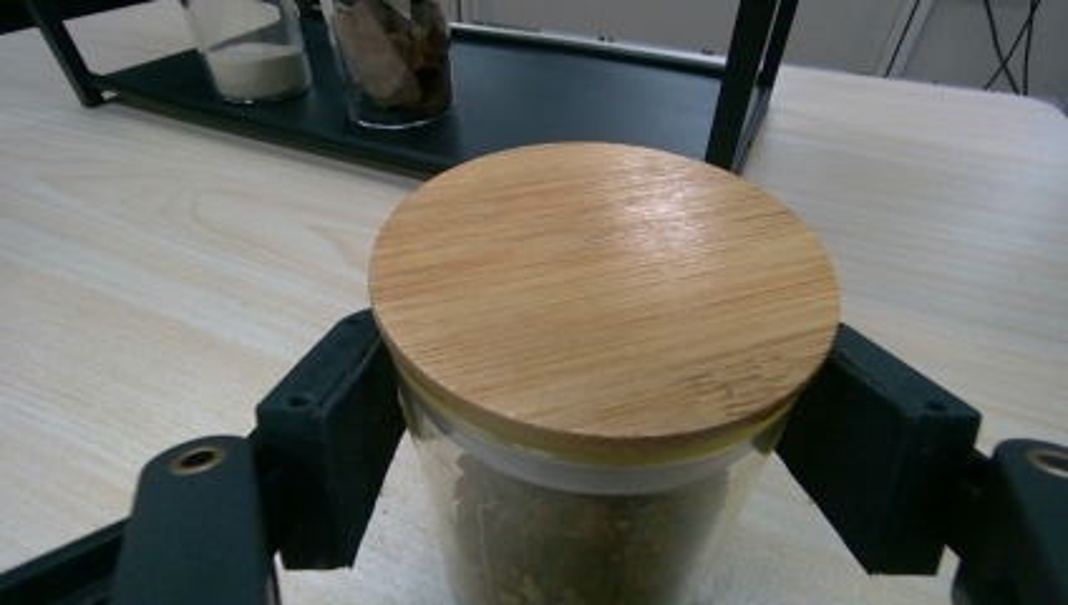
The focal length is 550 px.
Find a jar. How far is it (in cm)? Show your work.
Pixel: (391, 44)
Edge pixels: (338, 64), (449, 64)
Size in pixels = 449 - 338 = 111 px
Real size ~ 5.9 cm
Distance from the camera = focal length * real size / size in pixels = 550 * 5.9 / 111 = 29.2 cm
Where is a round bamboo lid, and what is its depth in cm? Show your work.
Pixel: (605, 286)
Edge pixels: (374, 303), (837, 303)
Size in pixels = 837 - 374 = 463 px
Real size ~ 5.5 cm
Distance from the camera = focal length * real size / size in pixels = 550 * 5.5 / 463 = 6.5 cm
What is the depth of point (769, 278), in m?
0.07
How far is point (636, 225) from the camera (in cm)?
7.5
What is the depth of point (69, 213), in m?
0.25
